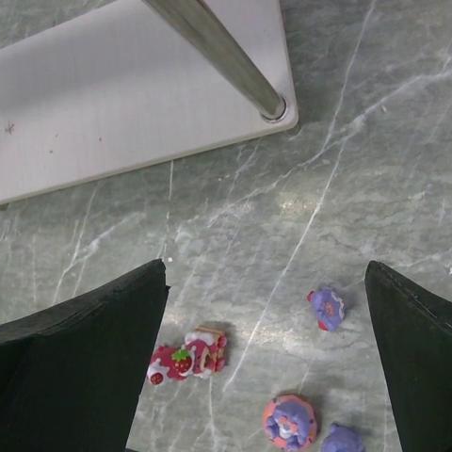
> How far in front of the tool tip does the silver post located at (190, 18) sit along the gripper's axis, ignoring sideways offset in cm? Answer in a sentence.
In the gripper's forward direction, the gap from the tips to the silver post located at (190, 18) measures 13.5 cm.
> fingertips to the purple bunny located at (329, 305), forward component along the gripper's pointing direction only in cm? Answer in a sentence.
The forward offset of the purple bunny located at (329, 305) from the gripper's fingertips along the gripper's axis is 8.7 cm.
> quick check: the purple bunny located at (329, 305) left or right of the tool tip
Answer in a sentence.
To reach the purple bunny located at (329, 305), the hand has to go right.
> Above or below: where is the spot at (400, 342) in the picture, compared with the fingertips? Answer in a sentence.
In the picture, the spot at (400, 342) is below the fingertips.
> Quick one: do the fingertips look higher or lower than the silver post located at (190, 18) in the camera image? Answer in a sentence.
The fingertips are lower in the camera image.
